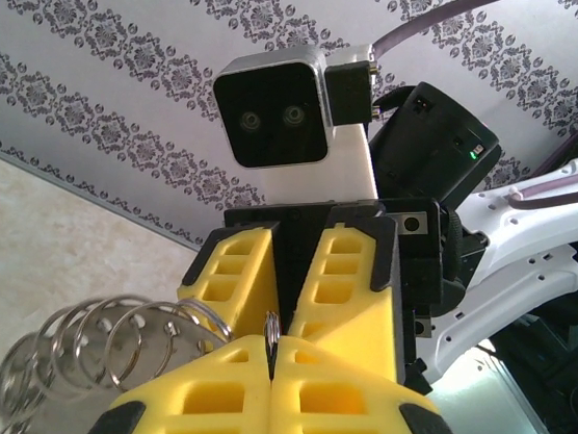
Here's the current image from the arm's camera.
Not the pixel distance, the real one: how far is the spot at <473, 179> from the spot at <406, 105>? Just about 5.8 centimetres.
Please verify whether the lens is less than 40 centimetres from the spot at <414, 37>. Nope.
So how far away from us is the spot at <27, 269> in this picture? 43.1 centimetres from the camera.
